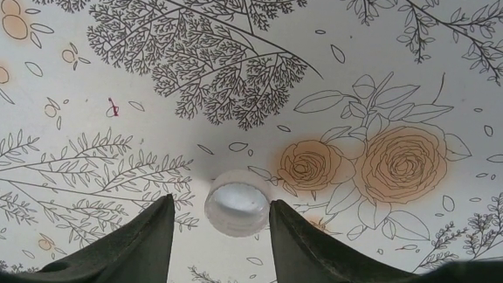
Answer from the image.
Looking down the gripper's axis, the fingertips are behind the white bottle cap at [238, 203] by 0.8 centimeters.
